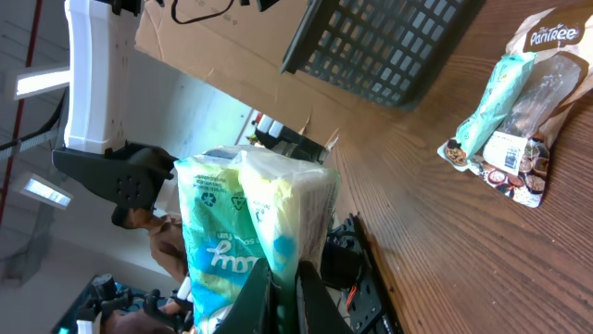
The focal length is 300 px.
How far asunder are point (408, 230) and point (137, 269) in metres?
5.08

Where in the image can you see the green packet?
(251, 223)

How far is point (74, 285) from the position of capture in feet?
14.25

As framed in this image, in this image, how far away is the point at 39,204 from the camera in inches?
158.82

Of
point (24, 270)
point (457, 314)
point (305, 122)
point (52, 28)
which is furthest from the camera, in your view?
point (24, 270)

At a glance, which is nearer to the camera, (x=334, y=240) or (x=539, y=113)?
(x=539, y=113)

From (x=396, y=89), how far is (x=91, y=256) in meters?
5.43

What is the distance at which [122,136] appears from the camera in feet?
1.36

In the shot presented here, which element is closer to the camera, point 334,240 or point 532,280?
point 532,280

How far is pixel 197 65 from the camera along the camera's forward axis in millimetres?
961

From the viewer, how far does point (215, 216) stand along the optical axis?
0.10 m

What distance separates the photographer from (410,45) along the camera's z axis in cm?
55.4

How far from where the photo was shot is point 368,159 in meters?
0.74

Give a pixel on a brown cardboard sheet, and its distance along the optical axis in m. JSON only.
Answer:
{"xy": [214, 38], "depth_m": 0.929}

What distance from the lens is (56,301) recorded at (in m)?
4.04

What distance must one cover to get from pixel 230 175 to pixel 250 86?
0.95 metres

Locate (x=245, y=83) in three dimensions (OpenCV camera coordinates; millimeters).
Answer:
(-161, -269, 992)

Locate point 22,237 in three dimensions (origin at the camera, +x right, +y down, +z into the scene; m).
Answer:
(-3.661, 0.977, 4.019)

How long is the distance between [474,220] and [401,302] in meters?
0.15
